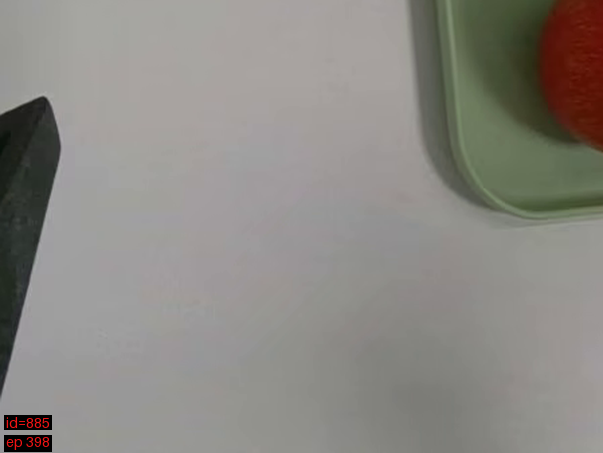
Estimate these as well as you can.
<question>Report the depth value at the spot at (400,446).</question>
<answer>12.9 inches</answer>
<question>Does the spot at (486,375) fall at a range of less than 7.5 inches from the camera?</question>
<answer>no</answer>
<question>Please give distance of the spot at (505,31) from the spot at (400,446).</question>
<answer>6.5 inches</answer>
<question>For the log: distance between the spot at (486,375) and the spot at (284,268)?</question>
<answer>3.6 inches</answer>
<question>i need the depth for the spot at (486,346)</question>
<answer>13.3 inches</answer>
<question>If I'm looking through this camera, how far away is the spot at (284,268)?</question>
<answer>12.4 inches</answer>
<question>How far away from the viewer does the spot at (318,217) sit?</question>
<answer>12.6 inches</answer>
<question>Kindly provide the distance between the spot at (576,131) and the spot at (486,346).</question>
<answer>3.5 inches</answer>
